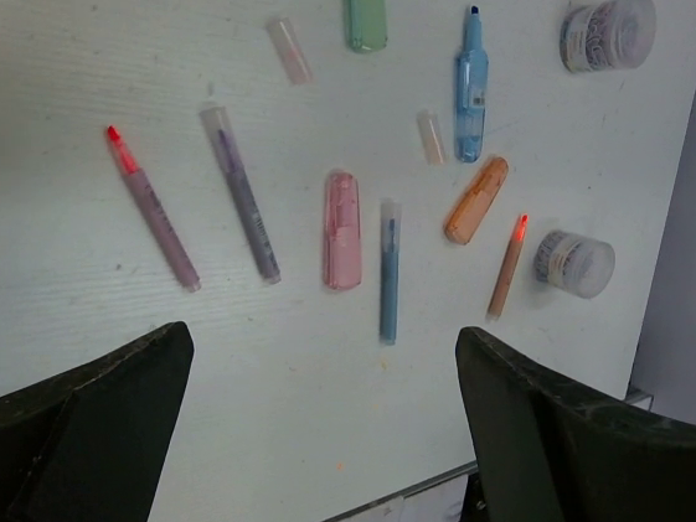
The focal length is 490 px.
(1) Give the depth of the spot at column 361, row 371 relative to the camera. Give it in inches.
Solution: About 16.0 in from the camera.
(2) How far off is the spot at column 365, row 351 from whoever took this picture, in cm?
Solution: Roughly 40.4 cm from the viewpoint.
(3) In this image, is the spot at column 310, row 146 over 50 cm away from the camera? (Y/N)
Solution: N
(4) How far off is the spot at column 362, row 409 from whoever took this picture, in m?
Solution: Roughly 0.418 m.
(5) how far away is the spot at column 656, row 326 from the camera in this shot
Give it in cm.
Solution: Around 71.4 cm.
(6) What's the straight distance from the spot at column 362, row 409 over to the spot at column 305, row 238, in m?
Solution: That's roughly 0.166 m.
